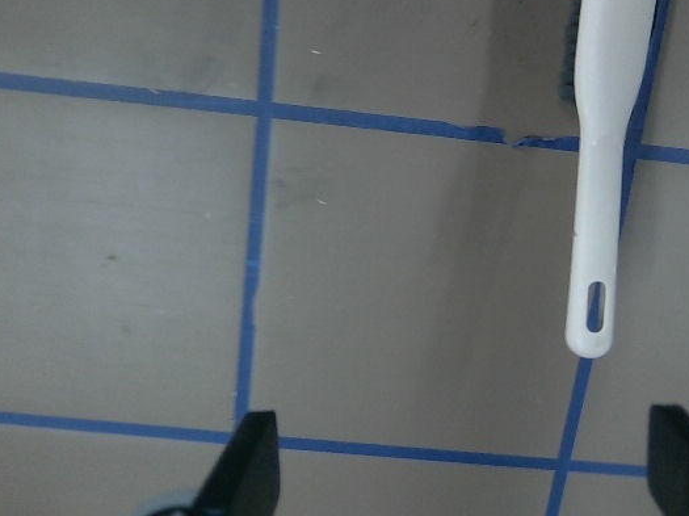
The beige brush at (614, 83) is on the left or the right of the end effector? To center on the beige brush at (614, 83), the arm must translate right.
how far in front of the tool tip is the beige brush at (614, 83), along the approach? The remaining forward travel before the fingers are even with the beige brush at (614, 83) is 0.190 meters.
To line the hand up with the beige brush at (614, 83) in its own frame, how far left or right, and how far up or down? To center the beige brush at (614, 83) on the tool axis, the gripper moves 0.097 meters to the right and 0.105 meters up.
